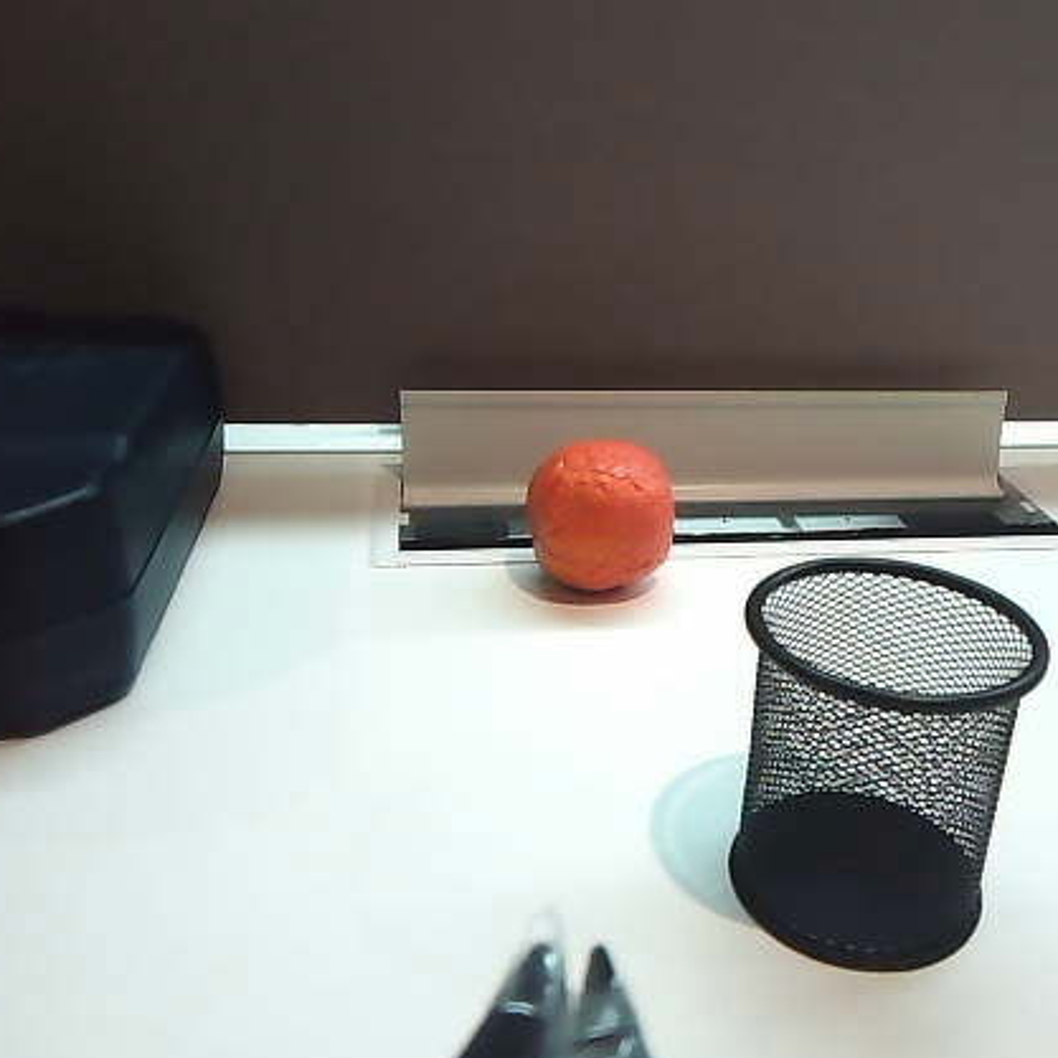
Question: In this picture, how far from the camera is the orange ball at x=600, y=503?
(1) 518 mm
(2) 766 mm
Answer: (1) 518 mm

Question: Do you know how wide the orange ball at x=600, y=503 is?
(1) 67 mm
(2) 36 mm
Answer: (1) 67 mm

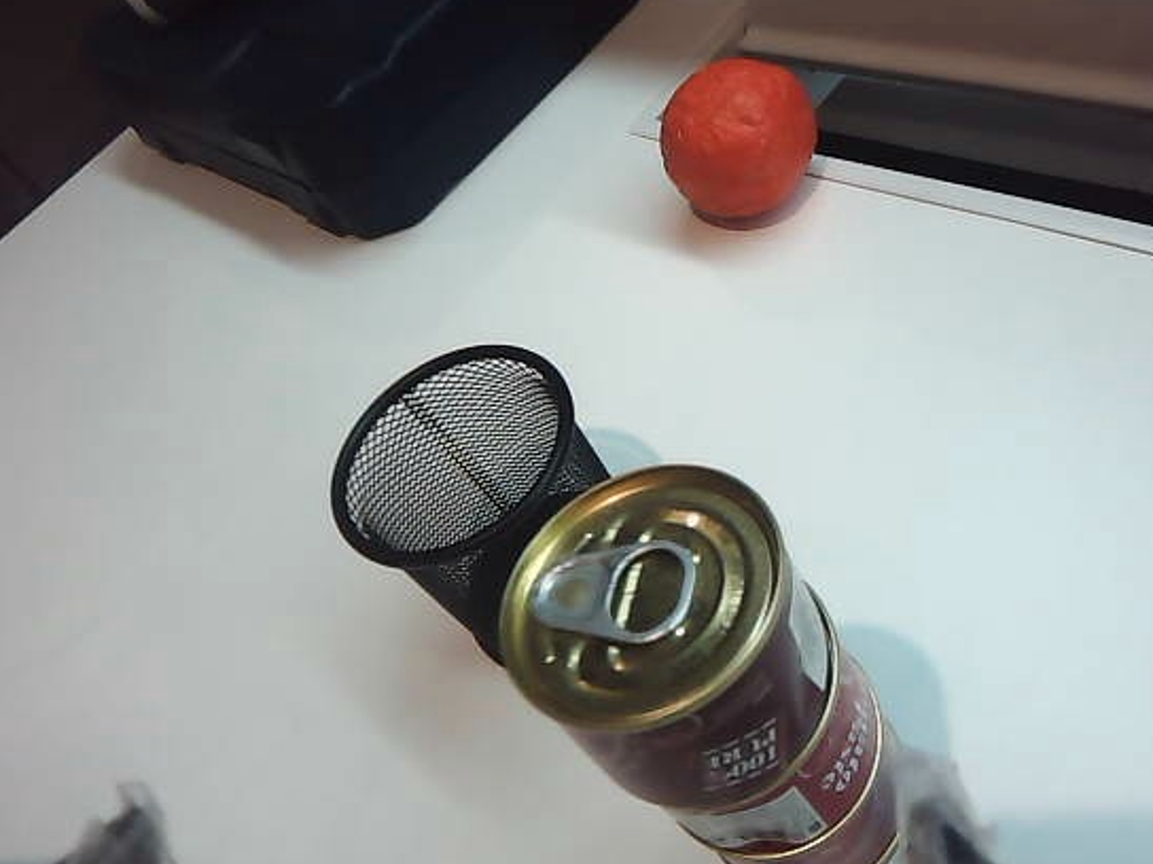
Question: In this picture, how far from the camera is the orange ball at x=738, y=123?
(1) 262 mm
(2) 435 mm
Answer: (2) 435 mm

